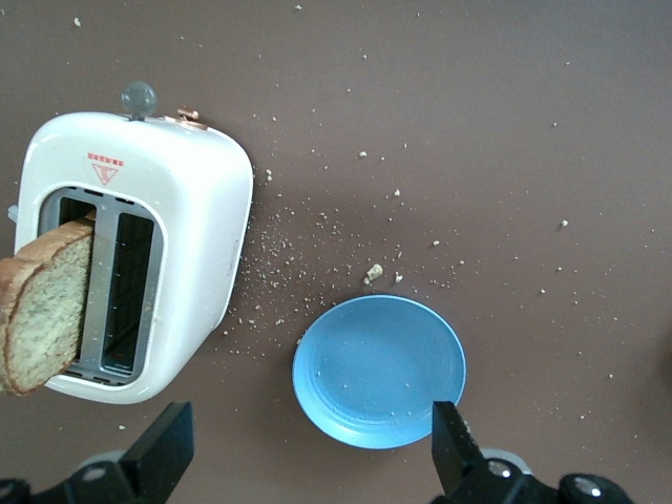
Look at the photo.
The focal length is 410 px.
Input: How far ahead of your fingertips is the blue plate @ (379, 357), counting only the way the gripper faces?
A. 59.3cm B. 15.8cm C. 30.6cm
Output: C.
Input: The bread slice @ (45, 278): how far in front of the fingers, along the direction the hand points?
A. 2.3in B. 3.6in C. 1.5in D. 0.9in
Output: B.
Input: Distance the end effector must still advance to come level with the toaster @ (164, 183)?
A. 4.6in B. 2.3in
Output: A.
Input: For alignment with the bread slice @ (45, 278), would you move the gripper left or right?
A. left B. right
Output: A.
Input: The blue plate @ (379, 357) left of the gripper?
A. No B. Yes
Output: A.
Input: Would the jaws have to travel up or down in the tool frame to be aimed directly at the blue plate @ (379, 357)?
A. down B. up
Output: A.
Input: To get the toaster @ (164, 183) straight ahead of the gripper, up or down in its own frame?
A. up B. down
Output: A.
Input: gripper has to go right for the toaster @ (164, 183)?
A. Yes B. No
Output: B.
